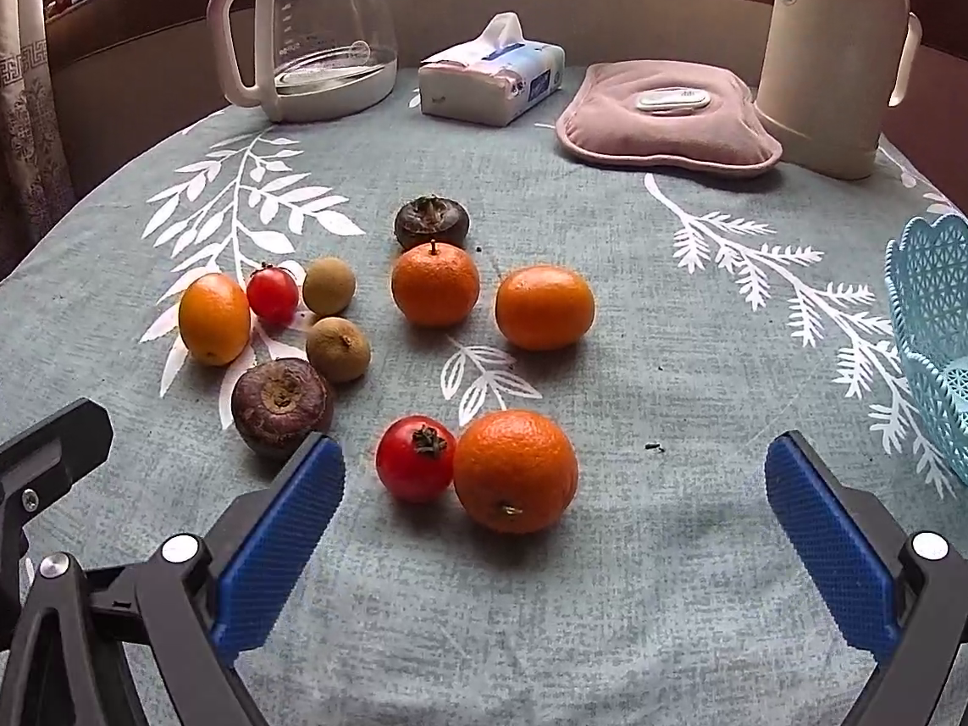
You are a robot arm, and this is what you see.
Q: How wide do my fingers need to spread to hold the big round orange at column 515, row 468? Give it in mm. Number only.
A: 37
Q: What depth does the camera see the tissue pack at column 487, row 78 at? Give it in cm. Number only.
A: 40.9
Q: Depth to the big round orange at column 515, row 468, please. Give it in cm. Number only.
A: 14.2
